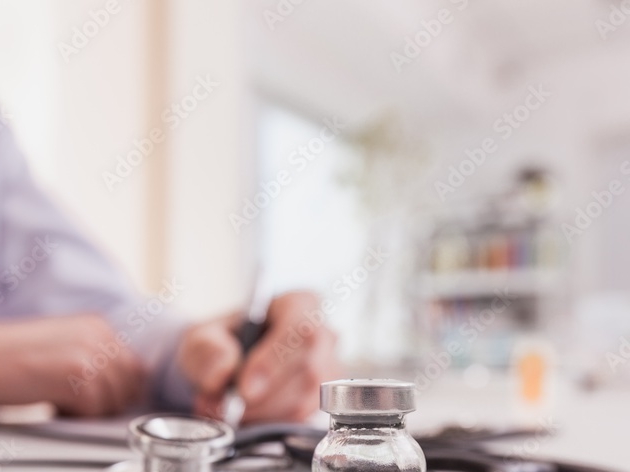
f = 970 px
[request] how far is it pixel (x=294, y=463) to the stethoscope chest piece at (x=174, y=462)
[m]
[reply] 0.064
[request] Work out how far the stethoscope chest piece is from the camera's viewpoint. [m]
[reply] 0.352
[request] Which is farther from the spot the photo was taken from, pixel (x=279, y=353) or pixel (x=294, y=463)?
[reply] pixel (x=279, y=353)
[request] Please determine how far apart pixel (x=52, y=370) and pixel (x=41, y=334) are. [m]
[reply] 0.027
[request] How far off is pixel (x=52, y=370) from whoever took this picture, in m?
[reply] 0.618
